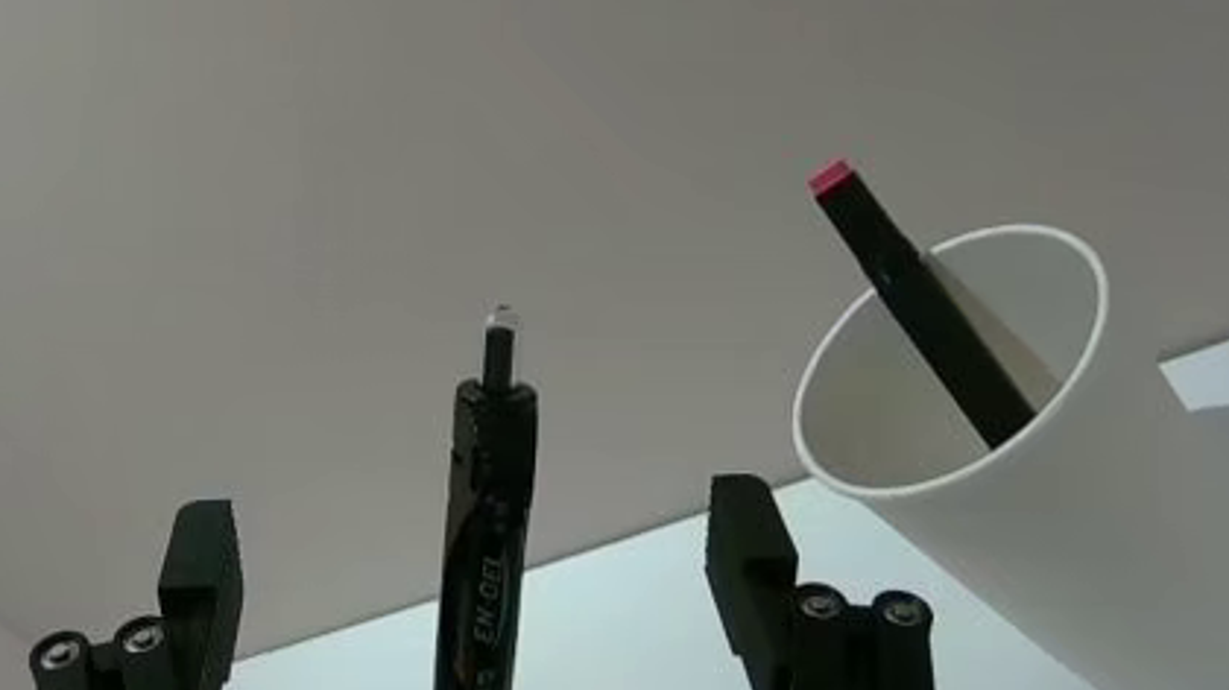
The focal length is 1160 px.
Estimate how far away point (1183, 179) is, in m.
0.34
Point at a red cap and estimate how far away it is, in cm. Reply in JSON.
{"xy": [832, 179], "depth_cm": 32.3}
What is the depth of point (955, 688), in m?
0.35
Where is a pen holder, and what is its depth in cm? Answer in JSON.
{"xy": [1051, 489], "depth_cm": 25.6}
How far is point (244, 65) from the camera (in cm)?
43.9
